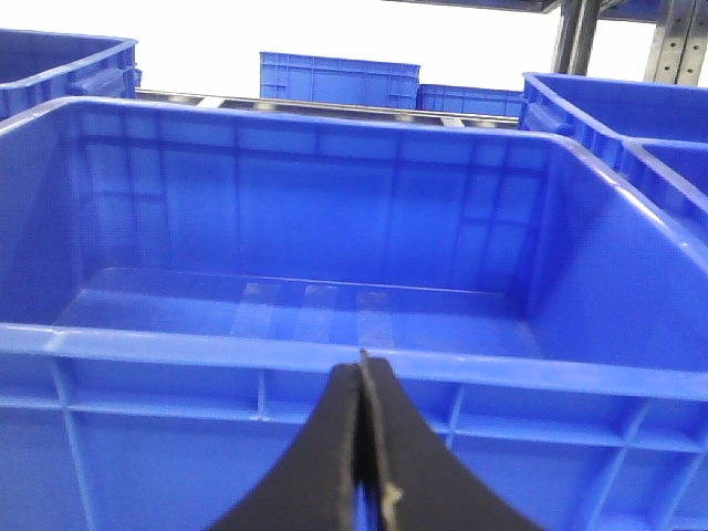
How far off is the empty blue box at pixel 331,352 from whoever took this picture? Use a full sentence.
The empty blue box at pixel 331,352 lies at roughly 18.3 cm from the camera.

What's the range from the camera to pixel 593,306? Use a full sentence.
Along the camera's viewing axis, pixel 593,306 is 35.7 cm out.

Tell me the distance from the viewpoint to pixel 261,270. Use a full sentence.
Along the camera's viewing axis, pixel 261,270 is 49.0 cm out.

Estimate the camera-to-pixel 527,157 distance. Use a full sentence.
Along the camera's viewing axis, pixel 527,157 is 44.0 cm out.

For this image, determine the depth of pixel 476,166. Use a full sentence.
In this image, the depth of pixel 476,166 is roughly 44.4 cm.

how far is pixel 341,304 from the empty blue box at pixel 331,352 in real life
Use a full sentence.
Pixel 341,304 lies at a distance from the empty blue box at pixel 331,352 of about 28.4 cm.

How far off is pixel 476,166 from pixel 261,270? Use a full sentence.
The straight-line distance between pixel 261,270 and pixel 476,166 is 20.8 cm.

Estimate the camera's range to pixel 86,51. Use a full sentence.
Pixel 86,51 has a depth from the camera of 67.3 cm.

